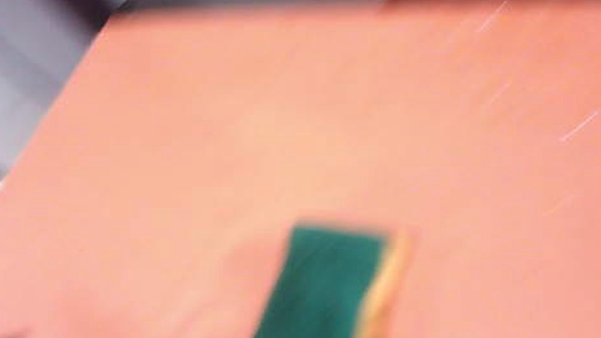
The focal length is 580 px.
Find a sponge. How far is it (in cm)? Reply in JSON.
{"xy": [321, 315], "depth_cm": 33.2}
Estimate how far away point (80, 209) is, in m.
0.52
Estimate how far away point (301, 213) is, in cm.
41.2
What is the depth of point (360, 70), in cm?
46.1
